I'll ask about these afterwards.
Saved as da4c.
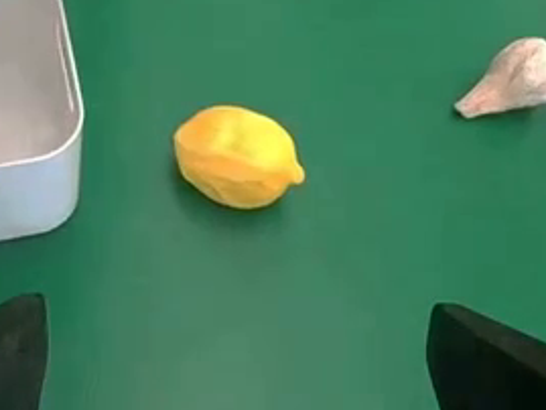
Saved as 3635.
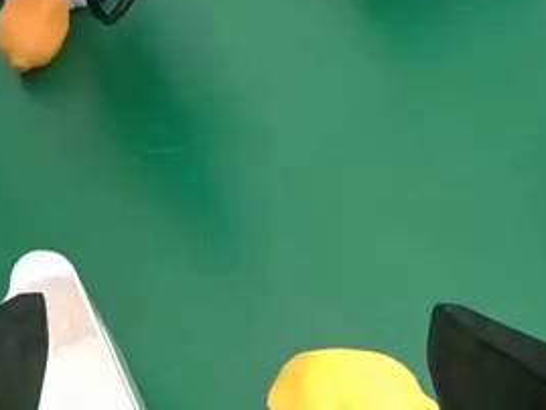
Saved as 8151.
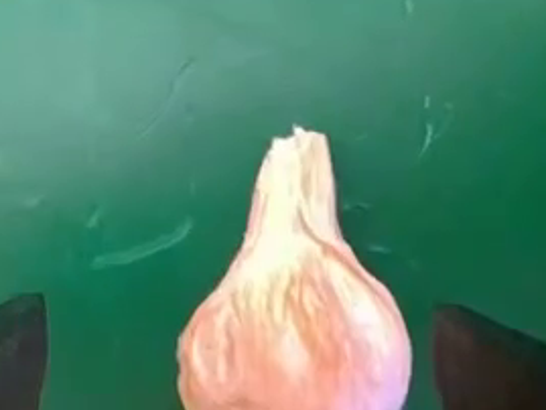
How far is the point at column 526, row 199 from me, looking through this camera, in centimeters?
15.7 cm
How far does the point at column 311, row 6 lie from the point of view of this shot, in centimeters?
15.0 cm
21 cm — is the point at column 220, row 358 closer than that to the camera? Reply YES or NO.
YES
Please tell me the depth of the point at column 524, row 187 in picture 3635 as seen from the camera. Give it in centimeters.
37.2 cm
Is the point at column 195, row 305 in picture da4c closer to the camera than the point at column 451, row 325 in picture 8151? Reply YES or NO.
NO
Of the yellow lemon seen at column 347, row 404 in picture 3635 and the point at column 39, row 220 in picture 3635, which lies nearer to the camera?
the yellow lemon seen at column 347, row 404 in picture 3635
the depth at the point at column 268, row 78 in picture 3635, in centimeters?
45.3 cm
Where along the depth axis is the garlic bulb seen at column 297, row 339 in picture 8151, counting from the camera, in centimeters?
12.4 cm
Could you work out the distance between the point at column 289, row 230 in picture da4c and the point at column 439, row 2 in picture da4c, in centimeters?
21.4 cm
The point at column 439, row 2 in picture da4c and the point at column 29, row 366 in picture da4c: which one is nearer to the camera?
the point at column 29, row 366 in picture da4c
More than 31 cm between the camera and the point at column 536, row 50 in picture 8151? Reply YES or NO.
NO
